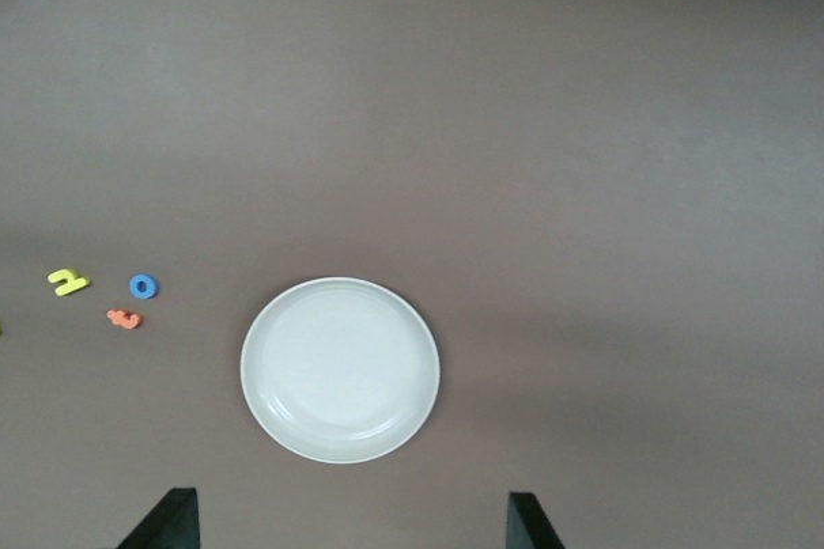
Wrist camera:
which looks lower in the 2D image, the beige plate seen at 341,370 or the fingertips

the fingertips

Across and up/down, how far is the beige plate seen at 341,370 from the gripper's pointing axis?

3.8 cm left, 4.5 cm down

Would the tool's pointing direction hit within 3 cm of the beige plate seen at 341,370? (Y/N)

N

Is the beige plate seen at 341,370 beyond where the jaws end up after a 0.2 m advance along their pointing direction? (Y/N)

Y

